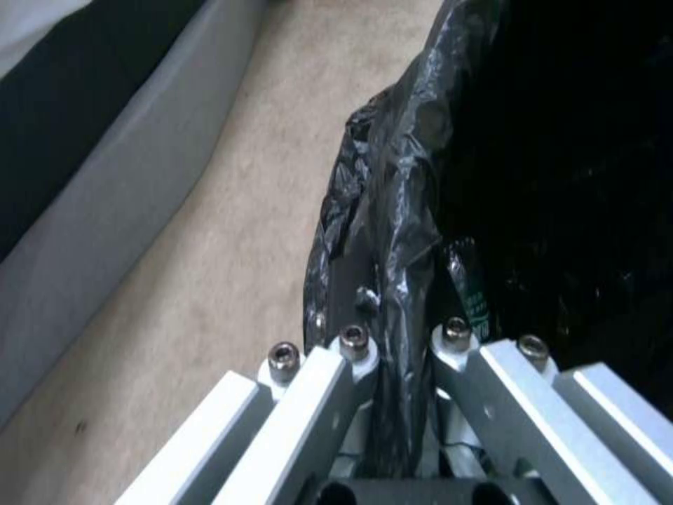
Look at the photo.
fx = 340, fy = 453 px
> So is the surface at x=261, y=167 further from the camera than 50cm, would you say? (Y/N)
Y
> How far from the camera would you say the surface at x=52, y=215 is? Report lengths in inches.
21.7in
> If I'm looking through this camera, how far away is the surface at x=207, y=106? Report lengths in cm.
81.1cm
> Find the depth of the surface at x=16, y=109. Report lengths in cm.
48.5cm
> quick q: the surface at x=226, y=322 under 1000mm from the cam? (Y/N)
Y
